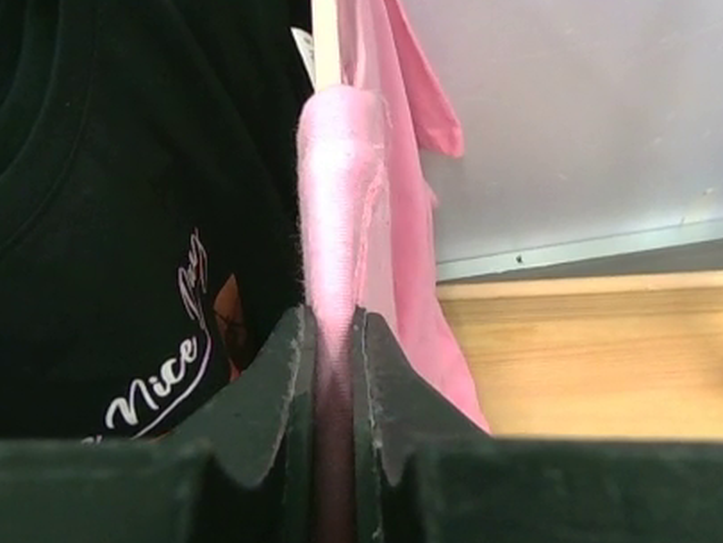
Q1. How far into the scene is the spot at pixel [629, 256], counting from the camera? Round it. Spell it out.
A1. seventy centimetres

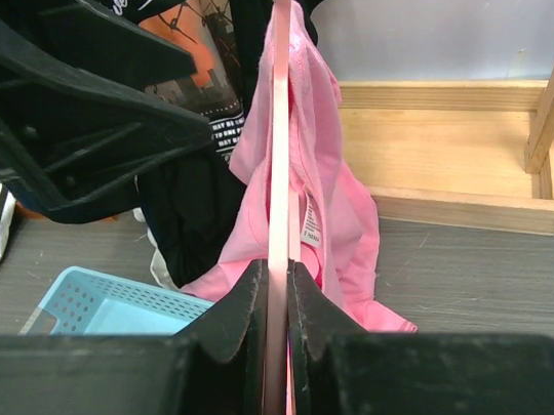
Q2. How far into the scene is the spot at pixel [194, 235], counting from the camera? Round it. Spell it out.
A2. forty-eight centimetres

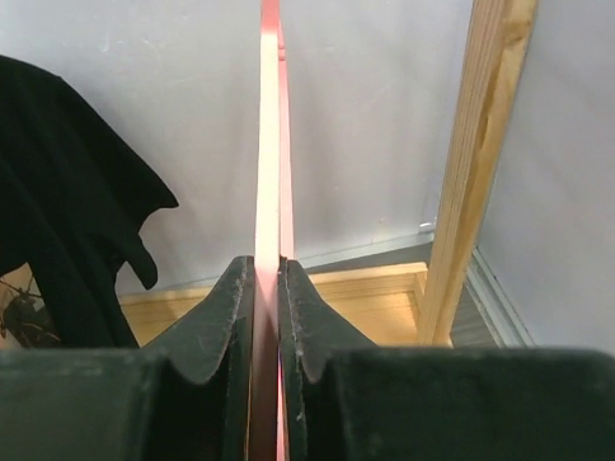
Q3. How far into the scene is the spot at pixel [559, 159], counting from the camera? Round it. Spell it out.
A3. fifty-five centimetres

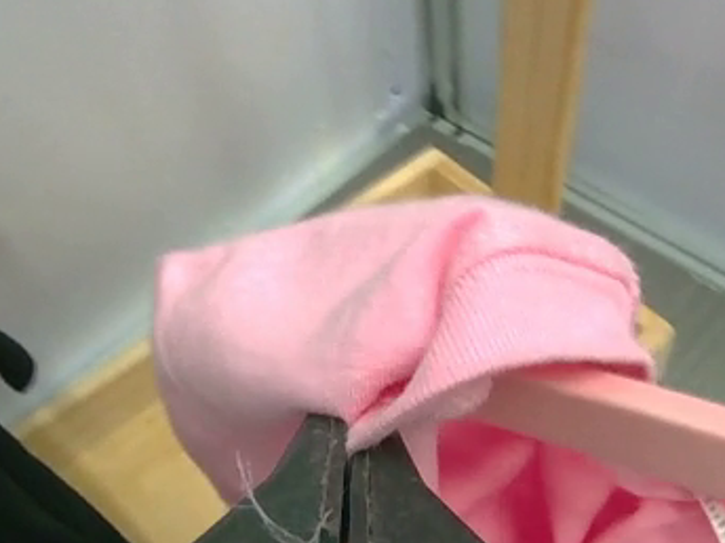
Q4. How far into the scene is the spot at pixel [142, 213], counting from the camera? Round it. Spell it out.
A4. sixty-one centimetres

